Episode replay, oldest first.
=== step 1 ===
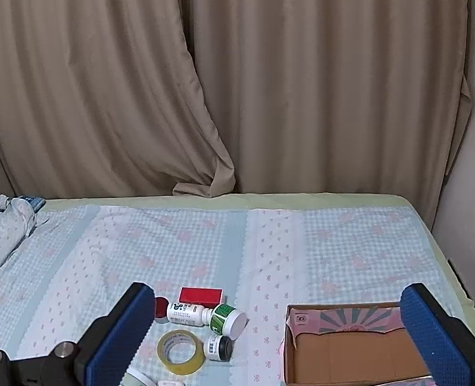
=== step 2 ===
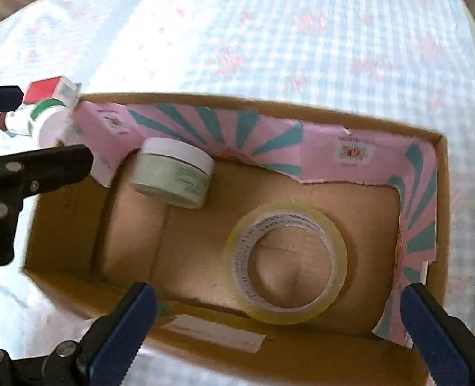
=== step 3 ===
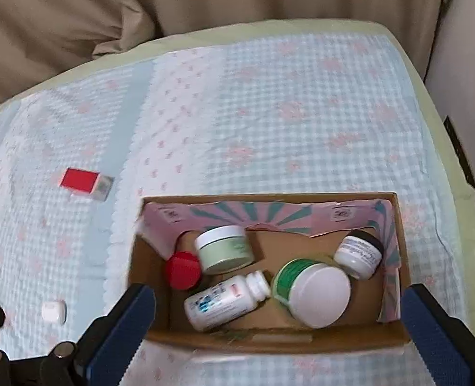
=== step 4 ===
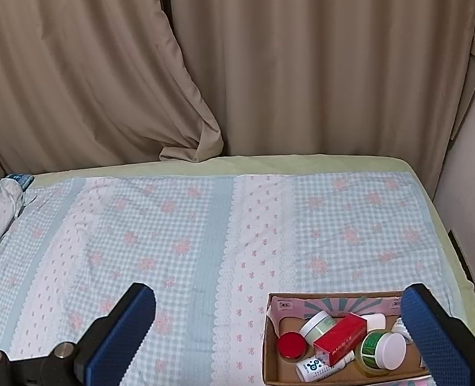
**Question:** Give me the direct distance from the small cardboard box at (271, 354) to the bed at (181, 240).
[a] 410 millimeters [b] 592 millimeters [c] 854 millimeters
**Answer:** [a]

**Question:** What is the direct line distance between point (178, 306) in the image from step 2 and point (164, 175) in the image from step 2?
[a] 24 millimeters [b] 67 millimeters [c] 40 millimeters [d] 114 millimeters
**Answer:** [d]

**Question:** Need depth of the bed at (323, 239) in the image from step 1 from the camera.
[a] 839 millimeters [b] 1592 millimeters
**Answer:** [a]

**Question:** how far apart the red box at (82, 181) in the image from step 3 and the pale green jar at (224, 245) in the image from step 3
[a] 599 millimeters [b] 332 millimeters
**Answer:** [b]

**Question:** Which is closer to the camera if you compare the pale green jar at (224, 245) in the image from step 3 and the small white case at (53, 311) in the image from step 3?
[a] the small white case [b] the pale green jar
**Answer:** [b]

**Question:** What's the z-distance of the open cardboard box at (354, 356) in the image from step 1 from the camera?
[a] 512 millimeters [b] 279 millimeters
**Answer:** [a]

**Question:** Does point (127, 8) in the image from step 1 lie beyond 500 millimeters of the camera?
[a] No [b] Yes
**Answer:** [b]

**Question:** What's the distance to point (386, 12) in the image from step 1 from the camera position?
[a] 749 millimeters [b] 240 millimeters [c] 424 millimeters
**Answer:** [a]

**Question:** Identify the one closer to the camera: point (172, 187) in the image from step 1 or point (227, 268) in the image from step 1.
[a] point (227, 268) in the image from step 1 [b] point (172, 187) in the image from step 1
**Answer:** [a]

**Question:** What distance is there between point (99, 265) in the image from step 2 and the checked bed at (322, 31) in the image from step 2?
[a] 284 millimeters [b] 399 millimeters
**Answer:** [b]

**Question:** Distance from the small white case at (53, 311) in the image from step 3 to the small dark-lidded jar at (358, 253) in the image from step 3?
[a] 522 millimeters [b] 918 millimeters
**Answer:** [a]

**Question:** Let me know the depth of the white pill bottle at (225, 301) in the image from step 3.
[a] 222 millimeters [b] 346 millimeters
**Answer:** [b]

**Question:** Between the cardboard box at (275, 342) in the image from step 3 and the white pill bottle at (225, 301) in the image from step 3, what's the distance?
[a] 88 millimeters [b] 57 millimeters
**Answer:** [a]

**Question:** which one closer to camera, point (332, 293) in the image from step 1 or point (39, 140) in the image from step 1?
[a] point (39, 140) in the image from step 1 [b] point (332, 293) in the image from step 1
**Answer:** [b]

